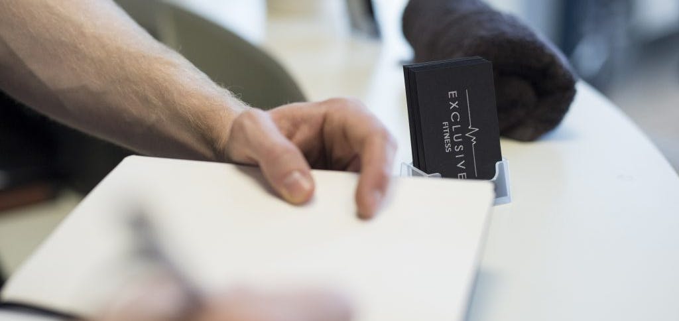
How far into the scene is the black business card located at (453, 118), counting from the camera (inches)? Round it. 25 inches
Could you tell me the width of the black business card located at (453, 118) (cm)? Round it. 5 centimetres
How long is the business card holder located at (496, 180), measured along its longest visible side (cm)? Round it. 7 centimetres
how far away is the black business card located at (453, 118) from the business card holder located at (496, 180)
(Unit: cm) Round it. 6 centimetres
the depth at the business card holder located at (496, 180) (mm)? 647 millimetres
